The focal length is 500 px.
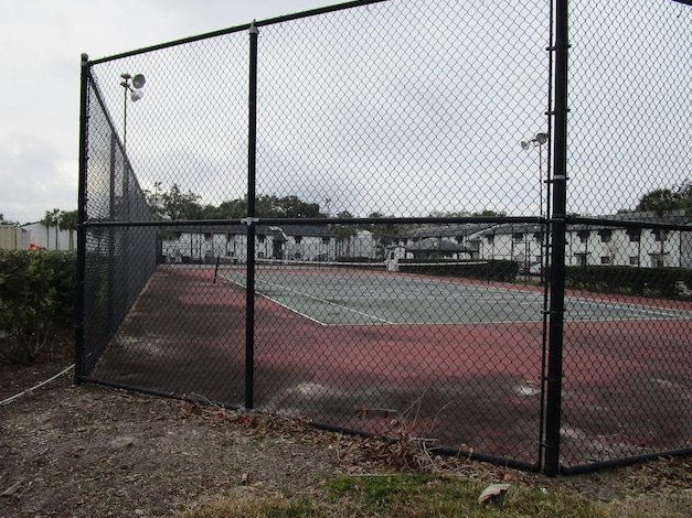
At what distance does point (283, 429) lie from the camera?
3.99 m

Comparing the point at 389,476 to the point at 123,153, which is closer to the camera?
the point at 389,476

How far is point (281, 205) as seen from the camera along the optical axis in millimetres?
4226

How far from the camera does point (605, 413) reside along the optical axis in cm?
492

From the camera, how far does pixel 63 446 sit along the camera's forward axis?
141 inches

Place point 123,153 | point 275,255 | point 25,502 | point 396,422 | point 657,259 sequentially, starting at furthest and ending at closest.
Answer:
1. point 123,153
2. point 657,259
3. point 275,255
4. point 396,422
5. point 25,502

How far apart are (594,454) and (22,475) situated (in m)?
4.01

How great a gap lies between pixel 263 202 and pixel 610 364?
6.06 m

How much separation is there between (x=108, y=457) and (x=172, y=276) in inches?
390

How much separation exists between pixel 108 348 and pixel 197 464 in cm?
453

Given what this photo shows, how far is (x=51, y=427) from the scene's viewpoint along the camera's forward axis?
3.98m

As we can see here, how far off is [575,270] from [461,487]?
2.90m

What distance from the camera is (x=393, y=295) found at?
784 inches

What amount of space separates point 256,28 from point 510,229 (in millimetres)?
2656

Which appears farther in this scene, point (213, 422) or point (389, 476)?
point (213, 422)

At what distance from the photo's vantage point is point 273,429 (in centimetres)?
401

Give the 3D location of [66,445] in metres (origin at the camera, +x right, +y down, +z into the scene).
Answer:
(-2.02, 1.36, 3.61)

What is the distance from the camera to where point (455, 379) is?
6.25 metres

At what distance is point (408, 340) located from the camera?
9.26 meters

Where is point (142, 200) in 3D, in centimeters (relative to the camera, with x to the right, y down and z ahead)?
(-505, -147, 1236)

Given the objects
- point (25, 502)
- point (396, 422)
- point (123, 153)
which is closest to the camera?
point (25, 502)

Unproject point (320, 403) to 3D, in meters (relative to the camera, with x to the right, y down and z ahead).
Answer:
(-0.25, 1.45, 4.99)

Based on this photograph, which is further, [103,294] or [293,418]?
[103,294]
